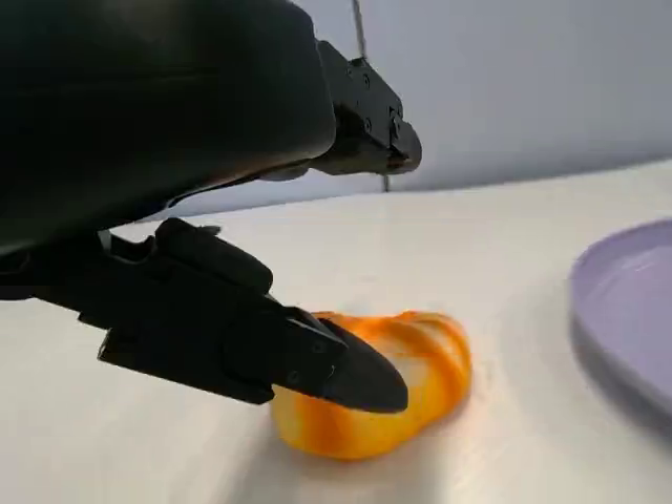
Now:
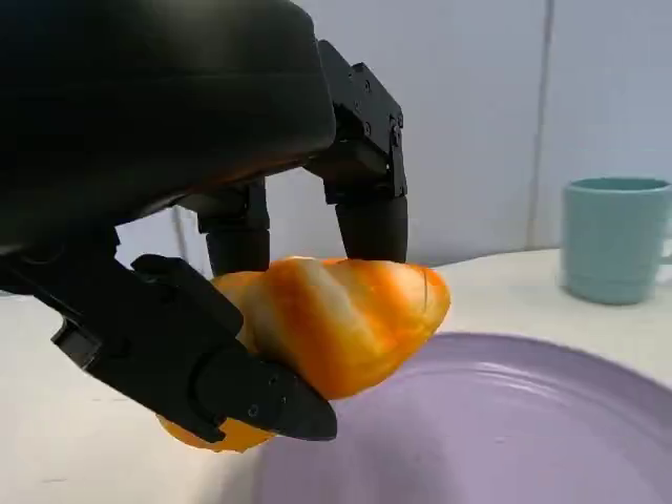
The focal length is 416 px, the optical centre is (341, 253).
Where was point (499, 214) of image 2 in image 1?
out of view
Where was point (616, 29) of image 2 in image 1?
out of view
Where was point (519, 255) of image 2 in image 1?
out of view
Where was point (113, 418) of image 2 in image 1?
[389, 298]
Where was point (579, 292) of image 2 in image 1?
out of view
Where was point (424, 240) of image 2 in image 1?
[636, 138]
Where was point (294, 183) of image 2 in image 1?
[494, 88]
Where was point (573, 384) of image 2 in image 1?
out of view
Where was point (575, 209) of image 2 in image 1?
out of view
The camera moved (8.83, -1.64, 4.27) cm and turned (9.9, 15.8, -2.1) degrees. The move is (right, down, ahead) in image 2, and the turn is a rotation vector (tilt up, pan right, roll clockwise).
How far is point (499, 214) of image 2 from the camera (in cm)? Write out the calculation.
Same point in image 1: out of view, so can't triangulate
Depth ≈ 46.6 cm
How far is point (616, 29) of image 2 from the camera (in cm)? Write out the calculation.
Same point in image 1: out of view, so can't triangulate
Depth ≈ 39.6 cm
